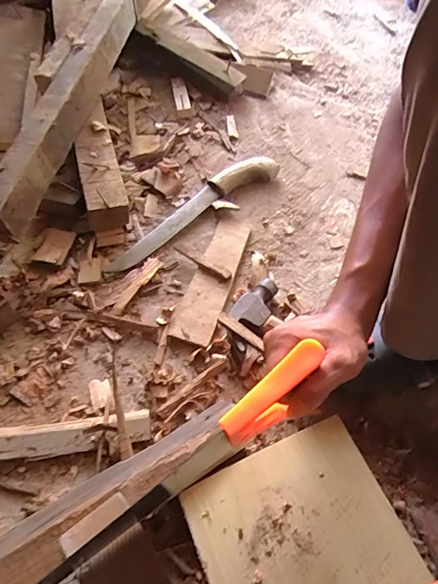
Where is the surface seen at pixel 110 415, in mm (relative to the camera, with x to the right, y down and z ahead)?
(-131, 149, 509)

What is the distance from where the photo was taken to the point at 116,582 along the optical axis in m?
0.418

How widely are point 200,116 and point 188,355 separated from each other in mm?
545

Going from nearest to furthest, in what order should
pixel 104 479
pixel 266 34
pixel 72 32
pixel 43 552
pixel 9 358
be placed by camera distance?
pixel 43 552 < pixel 104 479 < pixel 9 358 < pixel 72 32 < pixel 266 34

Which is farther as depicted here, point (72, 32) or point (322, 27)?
point (322, 27)

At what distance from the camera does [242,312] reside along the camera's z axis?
1.883 ft

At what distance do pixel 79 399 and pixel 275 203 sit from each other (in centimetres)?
45.3

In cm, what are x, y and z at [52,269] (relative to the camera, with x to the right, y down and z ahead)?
(-24.5, -3.2, 62.7)

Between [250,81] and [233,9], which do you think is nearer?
[250,81]

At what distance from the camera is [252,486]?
0.444 m

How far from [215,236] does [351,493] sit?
407 millimetres

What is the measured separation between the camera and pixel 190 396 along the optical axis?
1.712 ft

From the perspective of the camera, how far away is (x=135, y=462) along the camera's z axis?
16.98 inches

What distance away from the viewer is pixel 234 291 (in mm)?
627

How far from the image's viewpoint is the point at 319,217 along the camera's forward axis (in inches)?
28.66

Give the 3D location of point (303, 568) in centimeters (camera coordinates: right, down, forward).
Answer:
(8.2, 26.8, 40.6)

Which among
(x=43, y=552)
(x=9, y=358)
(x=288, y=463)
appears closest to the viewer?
(x=43, y=552)

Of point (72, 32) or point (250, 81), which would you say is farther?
point (250, 81)

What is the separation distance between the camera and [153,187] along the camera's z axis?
742 mm

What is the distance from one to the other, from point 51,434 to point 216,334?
23.5 centimetres

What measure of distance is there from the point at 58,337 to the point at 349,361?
401 mm

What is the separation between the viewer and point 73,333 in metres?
0.581

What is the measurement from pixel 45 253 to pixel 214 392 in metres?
0.328
